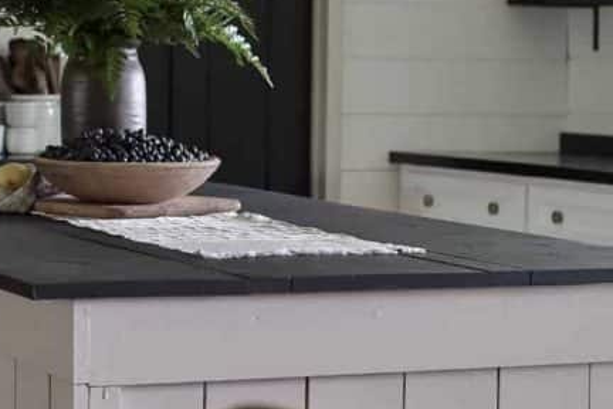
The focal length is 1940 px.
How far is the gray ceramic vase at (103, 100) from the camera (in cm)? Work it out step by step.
Edge pixels: (130, 47), (130, 131)
Real size ≈ 14.8 cm
Size in pixels = 131 - 47 = 84 px
Distance from the camera = focal length · real size / size in pixels = 1940 · 14.8 / 84 = 341.8 cm
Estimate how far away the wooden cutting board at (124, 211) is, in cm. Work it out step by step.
Edge pixels: (33, 207), (240, 206)
Real size ≈ 33.3 cm
Size in pixels = √((240 - 33)² + (207 - 206)²) = 207 px
Distance from the camera = focal length · real size / size in pixels = 1940 · 33.3 / 207 = 312.1 cm
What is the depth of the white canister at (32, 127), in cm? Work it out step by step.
Edge pixels: (32, 94), (32, 152)
Real size ≈ 16.1 cm
Size in pixels = 152 - 94 = 58 px
Distance from the camera = focal length · real size / size in pixels = 1940 · 16.1 / 58 = 538.5 cm
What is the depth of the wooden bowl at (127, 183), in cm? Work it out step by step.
Edge pixels: (37, 169), (217, 170)
Real size ≈ 28.6 cm
Size in pixels = √((217 - 37)² + (170 - 169)²) = 180 px
Distance from the camera = focal length · real size / size in pixels = 1940 · 28.6 / 180 = 308.2 cm
